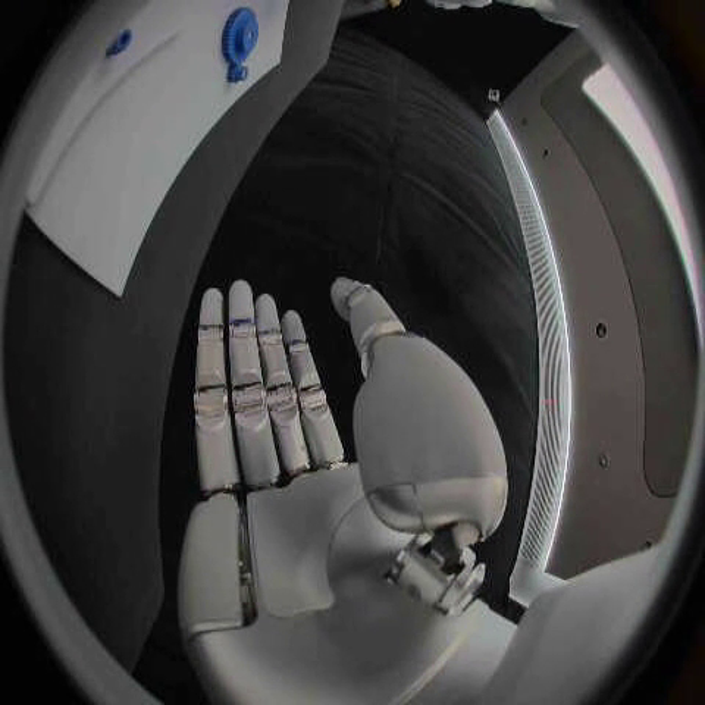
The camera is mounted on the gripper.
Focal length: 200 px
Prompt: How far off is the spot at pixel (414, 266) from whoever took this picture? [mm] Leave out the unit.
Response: 726

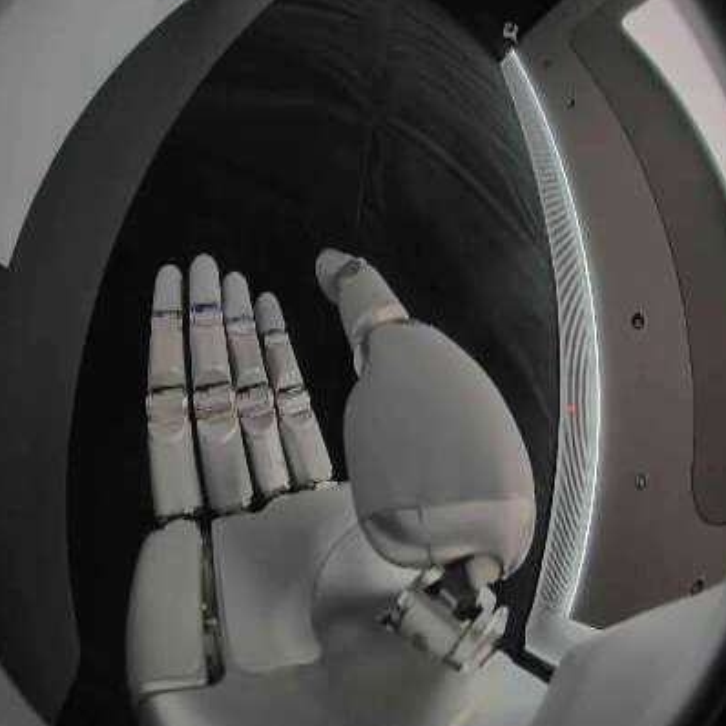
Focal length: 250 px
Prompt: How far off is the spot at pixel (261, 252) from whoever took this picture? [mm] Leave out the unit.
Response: 512

